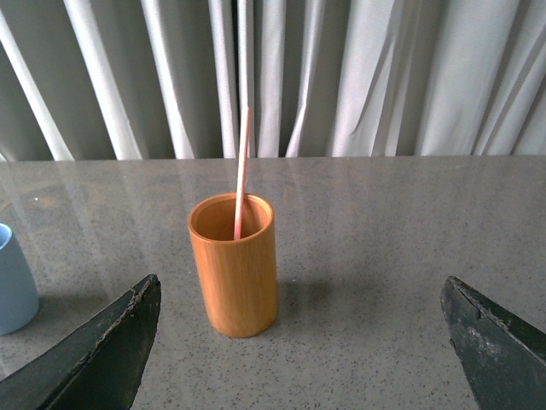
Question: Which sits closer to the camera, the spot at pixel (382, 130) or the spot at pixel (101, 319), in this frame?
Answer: the spot at pixel (101, 319)

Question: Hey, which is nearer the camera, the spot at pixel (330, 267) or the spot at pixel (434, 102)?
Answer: the spot at pixel (330, 267)

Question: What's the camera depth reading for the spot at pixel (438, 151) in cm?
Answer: approx. 69.5 centimeters

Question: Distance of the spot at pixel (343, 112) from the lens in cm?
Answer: approx. 65.7 centimeters

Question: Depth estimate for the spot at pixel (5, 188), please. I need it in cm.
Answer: approx. 63.2 centimeters

